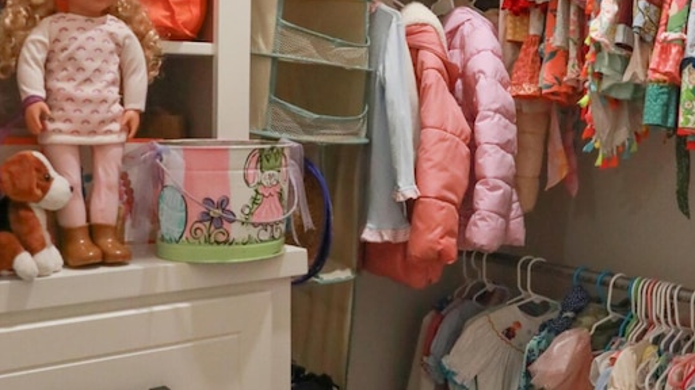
Of the pink puffer jacket at (428, 164) and the point at (600, 228), the more remote from the camera is the point at (600, 228).
Looking through the camera, the point at (117, 333) is about 1.83 metres away.
The segment joining the pink puffer jacket at (428, 164) and the point at (122, 81) has a length of 0.68 metres.
The camera sees the point at (122, 81) at a depth of 1.96 metres.
